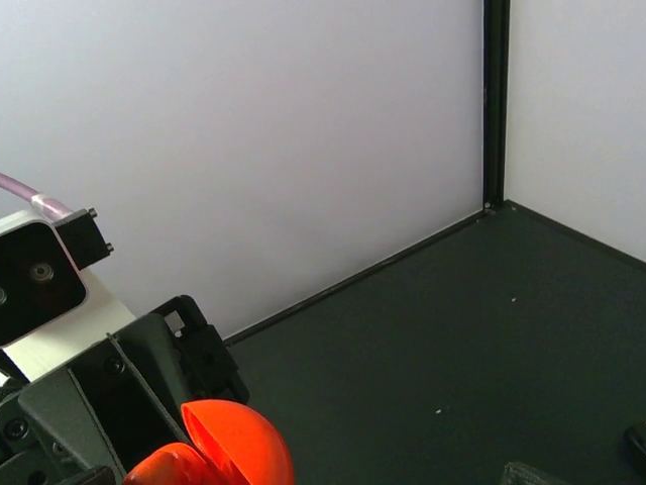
Give the depth of point <372, 433> relative to the camera. Answer in a sentence.

In this image, the depth of point <372, 433> is roughly 54.1 centimetres.

Would you say point <372, 169> sits under 100 centimetres away from the camera?

yes

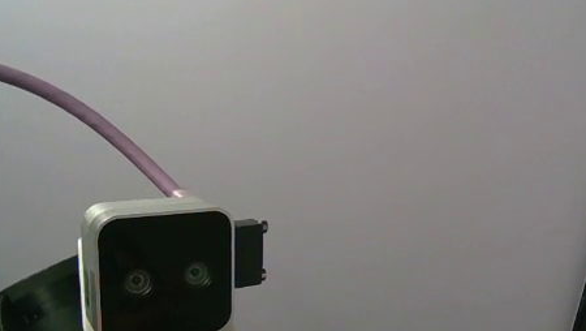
Give the depth of point <166, 237> relative to the camera. Answer in a sentence.

In this image, the depth of point <166, 237> is roughly 17.6 centimetres.

Would you say point <27, 151> sits under 32 centimetres away from the camera?

no

